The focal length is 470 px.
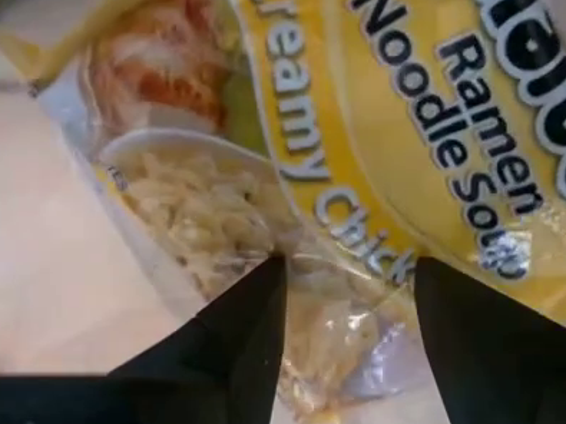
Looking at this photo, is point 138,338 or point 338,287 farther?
point 138,338

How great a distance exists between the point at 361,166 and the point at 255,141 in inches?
0.86

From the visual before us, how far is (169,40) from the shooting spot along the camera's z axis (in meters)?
0.088

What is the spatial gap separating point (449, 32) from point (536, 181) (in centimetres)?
3.4

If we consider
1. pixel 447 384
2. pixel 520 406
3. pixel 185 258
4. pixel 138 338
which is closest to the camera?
pixel 520 406

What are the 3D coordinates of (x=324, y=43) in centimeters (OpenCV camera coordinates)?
(0.8, -3.1, 8.6)

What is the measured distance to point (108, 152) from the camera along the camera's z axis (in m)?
0.098

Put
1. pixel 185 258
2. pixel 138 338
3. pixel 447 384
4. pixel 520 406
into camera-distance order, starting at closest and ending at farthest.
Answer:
pixel 520 406 < pixel 447 384 < pixel 185 258 < pixel 138 338

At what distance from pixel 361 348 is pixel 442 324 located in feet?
0.092

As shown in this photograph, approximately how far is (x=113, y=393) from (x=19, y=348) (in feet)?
0.548

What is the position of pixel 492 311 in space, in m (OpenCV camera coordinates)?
(0.034, 0.016, 0.073)

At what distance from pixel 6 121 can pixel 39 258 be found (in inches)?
1.82

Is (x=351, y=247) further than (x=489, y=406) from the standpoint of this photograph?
Yes

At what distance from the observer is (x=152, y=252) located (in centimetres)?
15.3

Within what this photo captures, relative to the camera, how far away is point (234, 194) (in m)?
0.099

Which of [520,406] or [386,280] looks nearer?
[520,406]

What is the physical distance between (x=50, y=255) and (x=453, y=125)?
135 mm

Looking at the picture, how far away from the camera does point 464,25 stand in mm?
82

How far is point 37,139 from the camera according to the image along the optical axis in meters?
0.144

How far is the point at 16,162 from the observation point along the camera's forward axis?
148mm

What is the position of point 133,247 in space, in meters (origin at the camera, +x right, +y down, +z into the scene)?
(-0.048, 0.011, 0.153)

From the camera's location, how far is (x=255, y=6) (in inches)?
3.27

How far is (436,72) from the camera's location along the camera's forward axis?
86 mm
